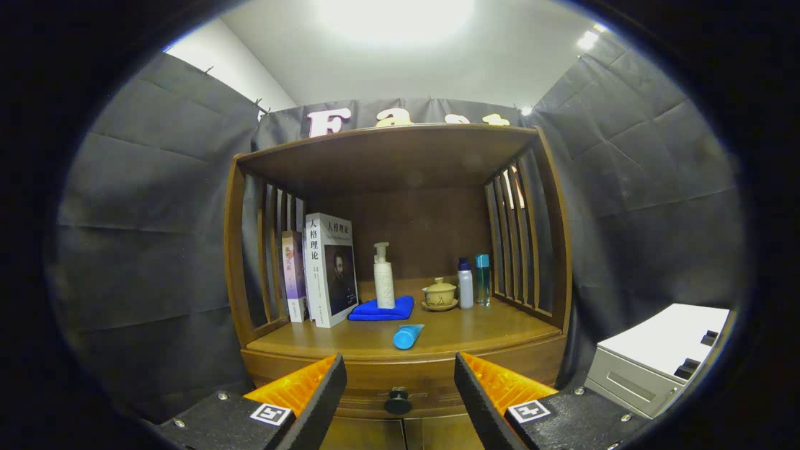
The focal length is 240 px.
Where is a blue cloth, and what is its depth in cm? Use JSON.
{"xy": [366, 313], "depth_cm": 50.2}
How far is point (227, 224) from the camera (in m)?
0.31
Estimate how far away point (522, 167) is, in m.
0.40
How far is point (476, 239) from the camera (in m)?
0.65
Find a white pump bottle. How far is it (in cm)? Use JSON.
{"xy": [382, 266], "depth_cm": 55.1}
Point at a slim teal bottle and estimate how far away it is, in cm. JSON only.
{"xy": [481, 260], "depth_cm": 54.1}
